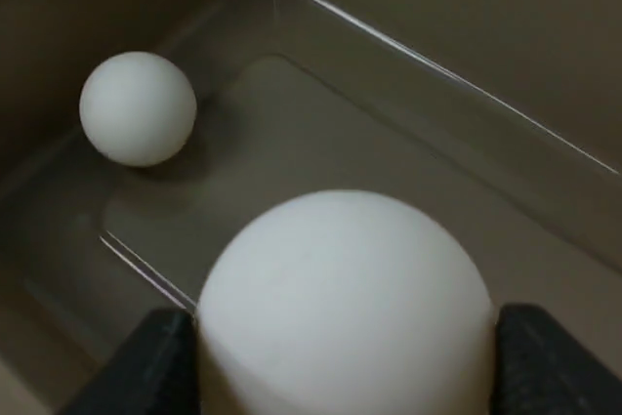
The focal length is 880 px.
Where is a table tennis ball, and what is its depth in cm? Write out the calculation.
Location: (346, 315)
Endpoints: (199, 335), (492, 335)
Size in the image = 492 - 199 = 293 px
Actual size ≈ 3.6 cm
Depth = focal length × actual size / size in the image = 880 × 3.6 / 293 = 10.8 cm
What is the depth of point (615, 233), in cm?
30.1
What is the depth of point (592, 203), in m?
0.308
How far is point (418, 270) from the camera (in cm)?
10.9
